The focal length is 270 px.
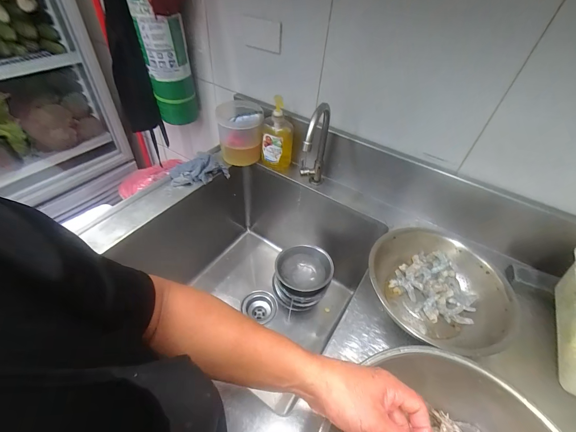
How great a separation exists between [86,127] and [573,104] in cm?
160.5

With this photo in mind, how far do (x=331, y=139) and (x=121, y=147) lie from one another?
1107 mm

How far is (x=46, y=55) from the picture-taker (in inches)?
40.49

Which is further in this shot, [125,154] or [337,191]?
[125,154]

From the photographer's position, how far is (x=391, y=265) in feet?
2.043

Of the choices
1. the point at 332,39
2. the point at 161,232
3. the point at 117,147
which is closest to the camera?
the point at 332,39

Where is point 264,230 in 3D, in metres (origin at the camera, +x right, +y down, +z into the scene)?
(-0.097, 0.059, 1.118)

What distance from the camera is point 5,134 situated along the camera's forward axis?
1.091 meters

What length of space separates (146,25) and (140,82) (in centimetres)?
22.4

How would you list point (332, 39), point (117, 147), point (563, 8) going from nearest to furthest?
1. point (563, 8)
2. point (332, 39)
3. point (117, 147)

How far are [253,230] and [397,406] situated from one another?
0.890 meters

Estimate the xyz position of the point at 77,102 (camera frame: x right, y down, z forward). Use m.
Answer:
(-0.909, -0.489, 1.182)

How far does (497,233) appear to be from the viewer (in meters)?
0.697

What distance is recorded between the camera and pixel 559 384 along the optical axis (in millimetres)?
492

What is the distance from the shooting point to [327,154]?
31.55 inches

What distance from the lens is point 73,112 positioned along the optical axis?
118.6 cm

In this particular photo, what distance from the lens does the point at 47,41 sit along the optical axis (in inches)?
40.68

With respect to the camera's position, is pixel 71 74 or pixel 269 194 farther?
pixel 71 74

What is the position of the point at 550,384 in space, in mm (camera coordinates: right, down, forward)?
(477, 307, 498)

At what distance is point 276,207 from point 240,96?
39.3 cm

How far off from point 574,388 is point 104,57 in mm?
1631

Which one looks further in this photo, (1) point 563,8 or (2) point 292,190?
(2) point 292,190

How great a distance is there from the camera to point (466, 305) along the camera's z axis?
1.887 feet
